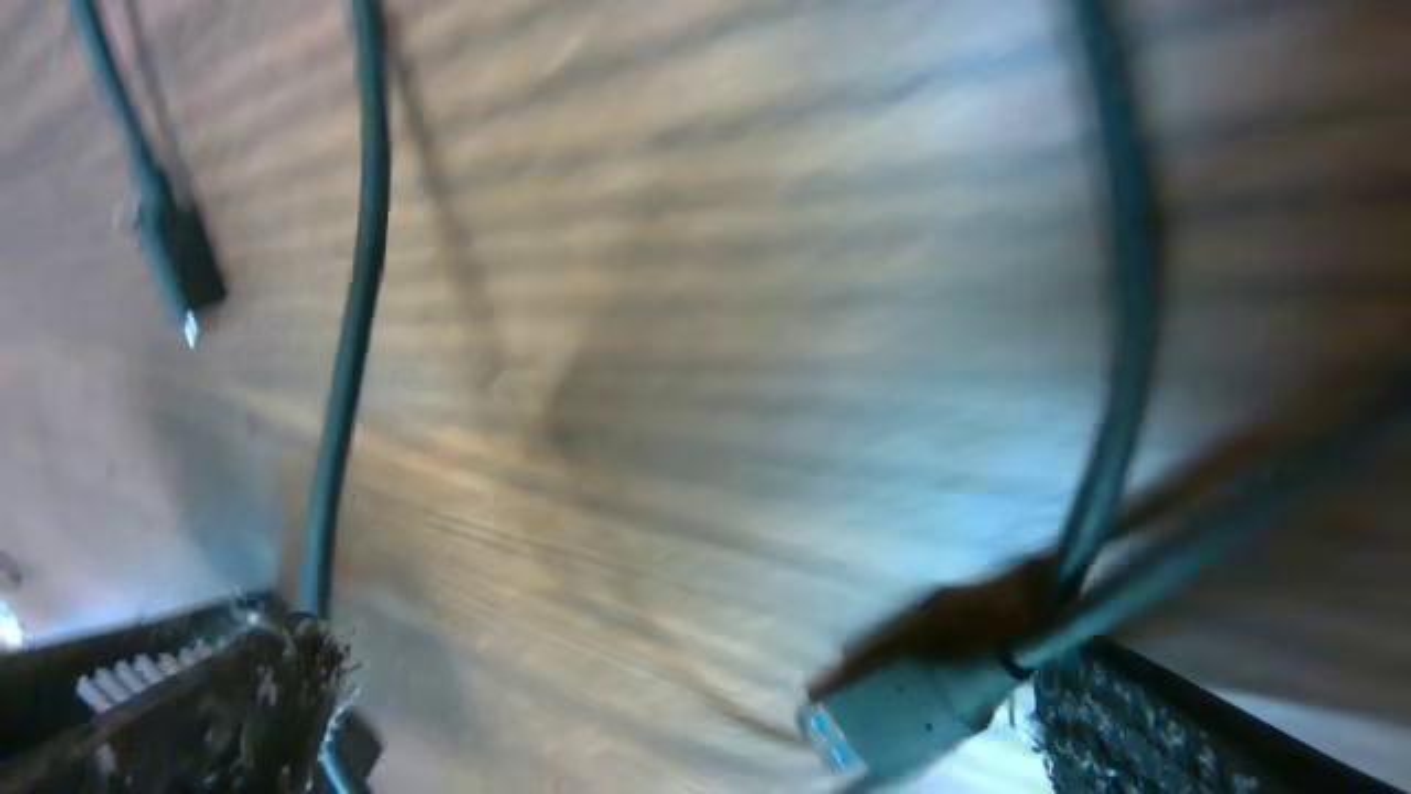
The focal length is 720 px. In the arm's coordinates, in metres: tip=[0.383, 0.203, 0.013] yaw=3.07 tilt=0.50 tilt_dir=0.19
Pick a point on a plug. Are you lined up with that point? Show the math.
Plug: at (179, 245)
Going straight down, the gripper lands at: (770, 542)
Error right in the picture ≈ -0.136 m
Error up in the picture ≈ 0.027 m
Picture right, in the arm's axes = (cos(yaw), sin(yaw)) = (cos(3.07), sin(3.07)) = (-0.997, 0.072)
Picture up, in the arm's axes = (-sin(yaw), cos(yaw)) = (-0.072, -0.997)
Move = error right × picture right + error up × picture up = -0.136 × (-0.997, 0.072) + 0.027 × (-0.072, -0.997) = (0.134, -0.037) m
New position = tip + move = (0.383, 0.203) + (0.134, -0.037) = (0.517, 0.166) m
Length of the move = √(0.134² + (-0.037)²) = 0.139 m
Lined up (within 0.02 m)? 0.139 ≥ 0.02, so no
